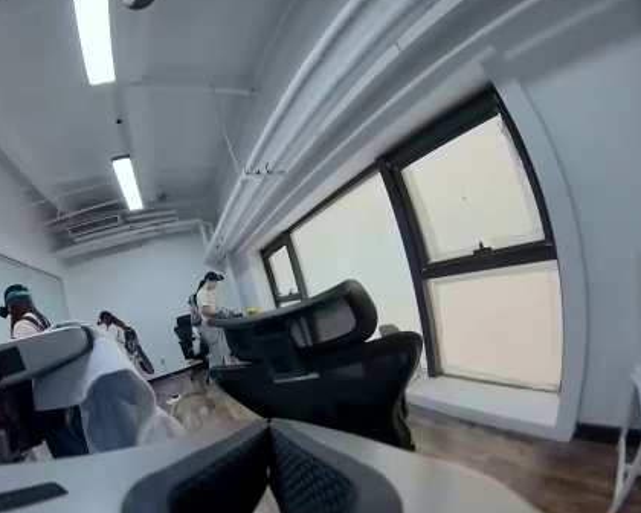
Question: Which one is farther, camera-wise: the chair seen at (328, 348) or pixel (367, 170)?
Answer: Pixel (367, 170)

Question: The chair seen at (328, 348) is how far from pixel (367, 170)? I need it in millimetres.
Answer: 1737mm

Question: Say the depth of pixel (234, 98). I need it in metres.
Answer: 2.378m

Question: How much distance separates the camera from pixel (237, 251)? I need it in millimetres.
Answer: 3910mm

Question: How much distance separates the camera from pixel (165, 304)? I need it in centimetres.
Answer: 347.2cm

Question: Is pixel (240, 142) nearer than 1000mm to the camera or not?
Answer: No

